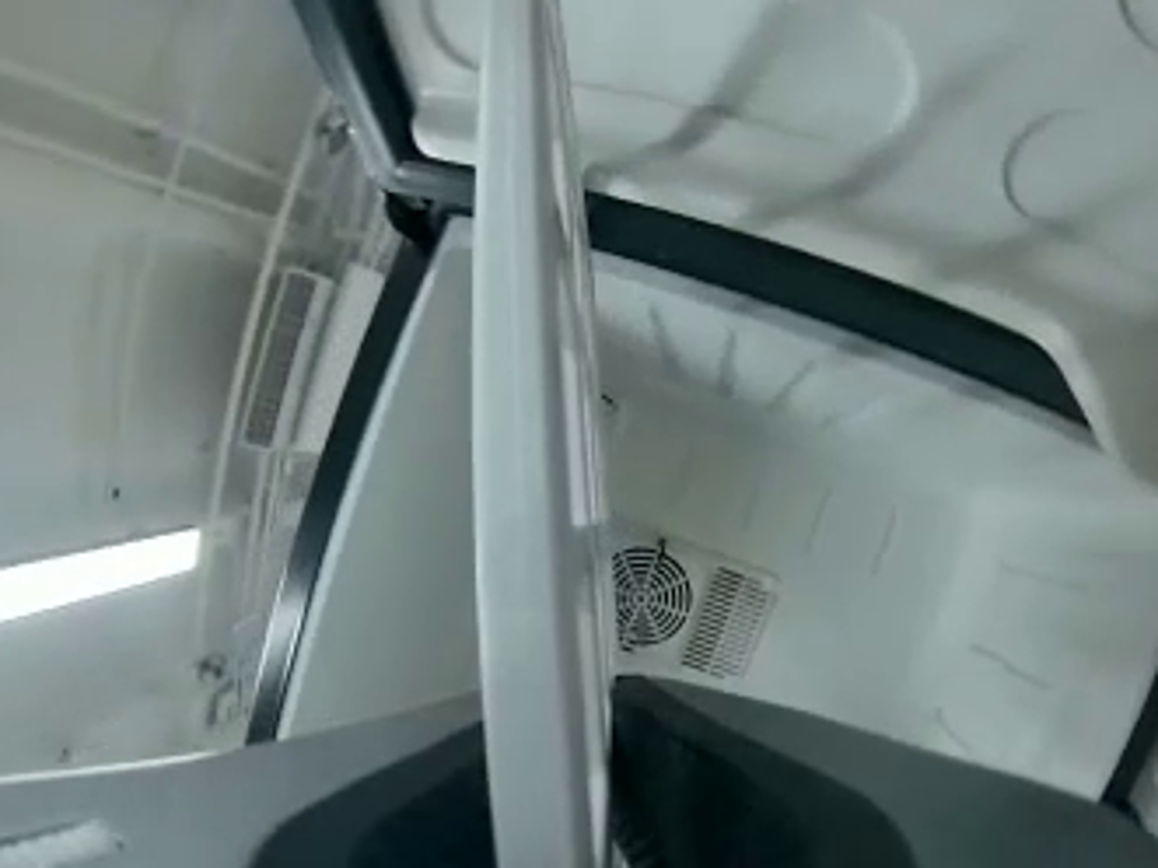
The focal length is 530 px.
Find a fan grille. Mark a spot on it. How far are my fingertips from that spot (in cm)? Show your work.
Where the fingertips would meet: at (573, 675), depth ≈ 10.7 cm
Fan grille: at (648, 575), depth ≈ 41.0 cm
Ahead = object depth − fingertip depth = 41.0 − 10.7 = 30.3 cm
Right of the fingertips ≈ 4.1 cm
Down from the fingertips ≈ 6.5 cm
Distance = √(ahead² + right² + down²) = √(30.3² + 4.1² + 6.5²) = 31.3 cm
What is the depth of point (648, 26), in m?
0.121
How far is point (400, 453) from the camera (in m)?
0.261
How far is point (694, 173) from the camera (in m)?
0.152
